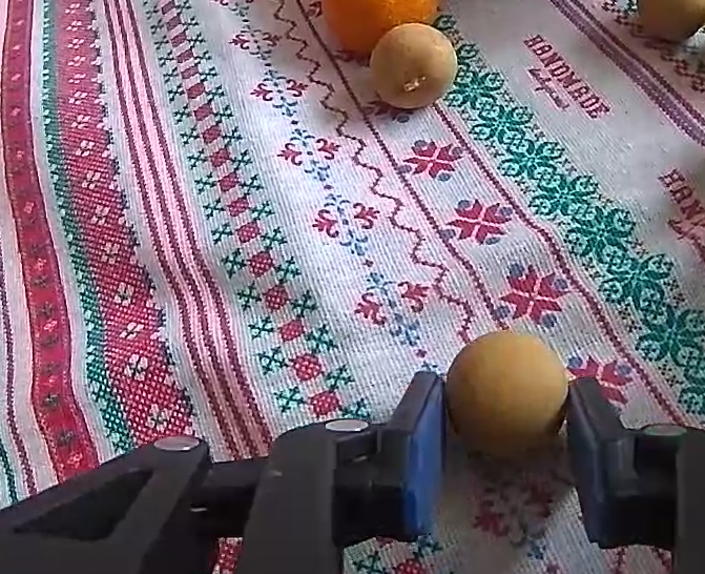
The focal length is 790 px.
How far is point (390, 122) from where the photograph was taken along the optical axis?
0.234 meters

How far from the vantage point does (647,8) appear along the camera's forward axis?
0.711ft

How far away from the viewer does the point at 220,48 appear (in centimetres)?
25.7

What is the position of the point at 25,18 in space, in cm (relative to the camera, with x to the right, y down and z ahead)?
(-15.2, -11.4, 31.6)

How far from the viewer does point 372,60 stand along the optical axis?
227mm

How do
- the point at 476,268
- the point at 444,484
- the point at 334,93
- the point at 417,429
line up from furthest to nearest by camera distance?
the point at 334,93
the point at 476,268
the point at 444,484
the point at 417,429

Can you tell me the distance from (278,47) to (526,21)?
8.4 centimetres

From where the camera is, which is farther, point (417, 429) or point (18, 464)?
point (18, 464)

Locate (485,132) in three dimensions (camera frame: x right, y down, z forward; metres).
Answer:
(0.038, -0.045, 0.223)

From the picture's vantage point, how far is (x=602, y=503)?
10.1 cm

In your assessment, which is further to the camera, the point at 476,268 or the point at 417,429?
the point at 476,268

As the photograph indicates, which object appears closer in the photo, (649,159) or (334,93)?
(649,159)

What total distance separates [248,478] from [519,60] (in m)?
0.176

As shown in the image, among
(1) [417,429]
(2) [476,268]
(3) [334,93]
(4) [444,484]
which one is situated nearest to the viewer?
(1) [417,429]

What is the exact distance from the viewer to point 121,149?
243 millimetres

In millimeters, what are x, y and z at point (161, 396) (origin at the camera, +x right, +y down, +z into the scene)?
(-49, 28, 196)

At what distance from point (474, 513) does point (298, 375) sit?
53 mm

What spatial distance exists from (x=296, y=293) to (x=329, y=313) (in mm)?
11

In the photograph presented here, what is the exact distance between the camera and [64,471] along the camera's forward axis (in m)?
0.194

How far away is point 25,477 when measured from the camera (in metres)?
0.194

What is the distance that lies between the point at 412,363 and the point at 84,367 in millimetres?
90

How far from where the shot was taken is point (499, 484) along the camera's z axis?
0.529ft

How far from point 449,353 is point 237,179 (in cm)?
8.3
